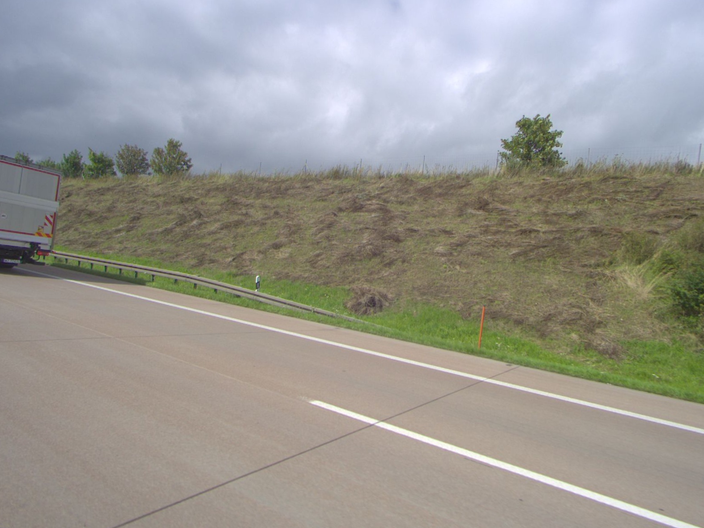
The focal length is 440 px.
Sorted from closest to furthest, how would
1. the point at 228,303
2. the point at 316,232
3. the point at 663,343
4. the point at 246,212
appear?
the point at 663,343 → the point at 228,303 → the point at 316,232 → the point at 246,212

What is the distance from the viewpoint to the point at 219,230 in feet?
97.2

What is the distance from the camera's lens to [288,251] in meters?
24.1

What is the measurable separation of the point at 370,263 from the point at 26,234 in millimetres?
13235

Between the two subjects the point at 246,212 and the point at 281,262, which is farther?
the point at 246,212

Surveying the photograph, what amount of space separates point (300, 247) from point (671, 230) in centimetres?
1727

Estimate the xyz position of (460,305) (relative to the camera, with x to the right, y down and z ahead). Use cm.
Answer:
(410, 150, 1651)

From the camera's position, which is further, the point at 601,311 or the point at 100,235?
the point at 100,235

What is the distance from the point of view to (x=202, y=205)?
1376 inches

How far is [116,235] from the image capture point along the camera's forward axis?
33.5 metres

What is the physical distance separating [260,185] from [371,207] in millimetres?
13591

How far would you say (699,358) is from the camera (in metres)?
11.9

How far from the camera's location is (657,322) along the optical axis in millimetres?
13441

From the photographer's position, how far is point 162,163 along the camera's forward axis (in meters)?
53.8

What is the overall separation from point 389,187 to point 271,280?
1177 centimetres

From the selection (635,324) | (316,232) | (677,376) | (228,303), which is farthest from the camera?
(316,232)

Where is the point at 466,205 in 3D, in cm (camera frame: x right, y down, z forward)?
(632, -309, 2414)

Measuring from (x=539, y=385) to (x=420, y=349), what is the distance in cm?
320

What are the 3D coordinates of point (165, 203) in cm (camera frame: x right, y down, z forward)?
(-1540, -477, 3744)

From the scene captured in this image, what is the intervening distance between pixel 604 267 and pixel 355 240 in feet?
39.1

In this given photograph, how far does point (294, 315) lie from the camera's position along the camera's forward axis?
47.2ft

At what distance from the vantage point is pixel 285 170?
37187 mm

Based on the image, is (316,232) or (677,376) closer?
(677,376)
